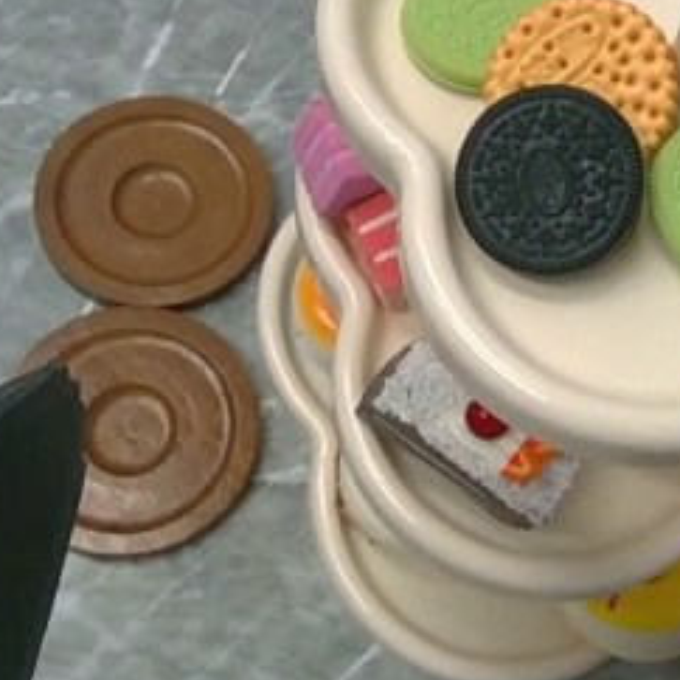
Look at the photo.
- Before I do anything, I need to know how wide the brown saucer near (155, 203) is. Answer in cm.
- 10.7 cm.
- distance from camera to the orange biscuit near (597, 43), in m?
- 0.271 m.
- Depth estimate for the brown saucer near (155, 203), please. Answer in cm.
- 51.8 cm.
